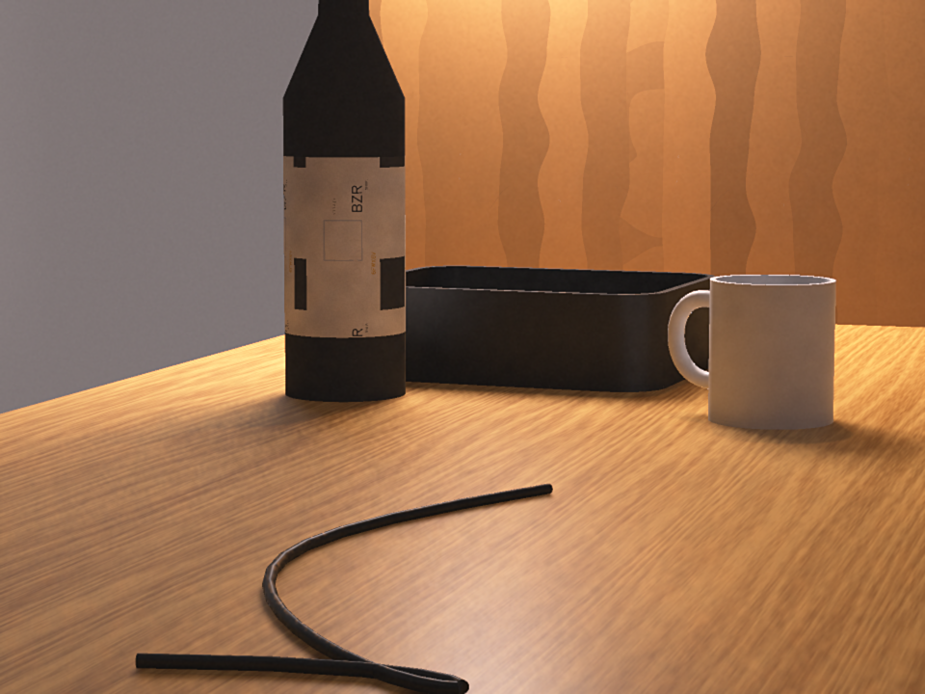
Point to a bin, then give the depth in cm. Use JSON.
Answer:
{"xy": [549, 327], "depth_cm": 143.6}

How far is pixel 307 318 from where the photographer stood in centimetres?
138.0

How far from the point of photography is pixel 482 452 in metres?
1.19

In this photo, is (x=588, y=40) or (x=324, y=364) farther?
(x=588, y=40)

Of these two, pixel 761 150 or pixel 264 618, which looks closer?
pixel 264 618

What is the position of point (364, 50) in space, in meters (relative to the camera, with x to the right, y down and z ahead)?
(-0.060, -0.181, 1.371)

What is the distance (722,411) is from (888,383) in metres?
0.23

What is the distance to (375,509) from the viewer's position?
40.60 inches

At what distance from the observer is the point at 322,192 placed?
1367mm

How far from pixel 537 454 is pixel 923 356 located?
52.6 cm

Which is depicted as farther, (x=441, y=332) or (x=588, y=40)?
(x=588, y=40)

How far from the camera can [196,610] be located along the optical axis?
2.730 ft

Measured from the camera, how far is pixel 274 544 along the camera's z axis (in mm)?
953

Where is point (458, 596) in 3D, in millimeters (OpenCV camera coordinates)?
(-2, 95, 856)

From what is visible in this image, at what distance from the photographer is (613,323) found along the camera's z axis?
1421 mm

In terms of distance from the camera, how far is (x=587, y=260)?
1.89m

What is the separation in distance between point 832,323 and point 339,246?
303 millimetres

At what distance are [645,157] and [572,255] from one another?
0.10 metres
